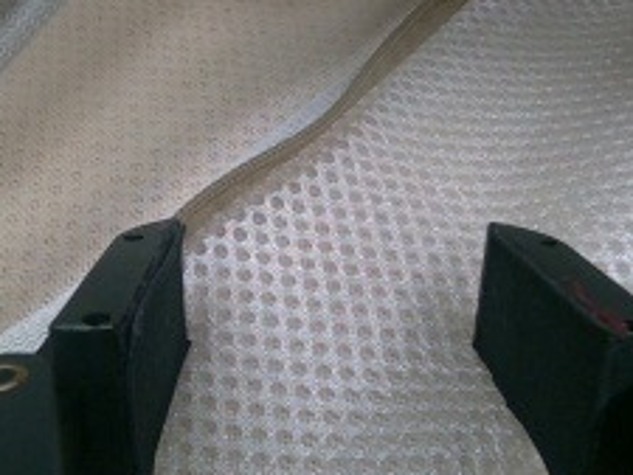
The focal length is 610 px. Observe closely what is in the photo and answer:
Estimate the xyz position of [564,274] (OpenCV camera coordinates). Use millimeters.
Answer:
(32, 5, 82)

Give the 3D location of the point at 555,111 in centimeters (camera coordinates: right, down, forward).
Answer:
(5.4, -2.9, 14.3)

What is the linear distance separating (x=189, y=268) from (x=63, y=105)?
0.182ft

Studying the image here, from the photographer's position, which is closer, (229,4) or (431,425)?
(431,425)

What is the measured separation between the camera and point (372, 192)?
0.125 m

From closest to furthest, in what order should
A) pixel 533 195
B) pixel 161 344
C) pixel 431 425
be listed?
pixel 161 344 → pixel 431 425 → pixel 533 195

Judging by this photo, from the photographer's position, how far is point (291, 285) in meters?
0.111

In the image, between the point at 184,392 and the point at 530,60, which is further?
the point at 530,60

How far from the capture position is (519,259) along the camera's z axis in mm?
86

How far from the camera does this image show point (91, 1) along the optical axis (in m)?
0.148

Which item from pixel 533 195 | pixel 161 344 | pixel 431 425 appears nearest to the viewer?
pixel 161 344

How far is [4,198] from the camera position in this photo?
4.69 inches

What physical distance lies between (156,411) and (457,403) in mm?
46

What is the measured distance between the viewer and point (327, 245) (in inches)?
4.59

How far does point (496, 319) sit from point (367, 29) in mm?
90

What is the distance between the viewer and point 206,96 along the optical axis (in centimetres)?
13.7

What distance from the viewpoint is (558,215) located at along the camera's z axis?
11.7cm

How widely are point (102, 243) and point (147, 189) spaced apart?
0.049 feet

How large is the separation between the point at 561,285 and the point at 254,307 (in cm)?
5.1

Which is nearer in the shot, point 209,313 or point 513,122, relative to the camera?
point 209,313

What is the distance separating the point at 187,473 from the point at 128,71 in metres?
0.091

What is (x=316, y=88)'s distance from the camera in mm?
141

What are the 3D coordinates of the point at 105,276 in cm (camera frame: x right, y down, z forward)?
(-2.6, 0.5, 7.5)
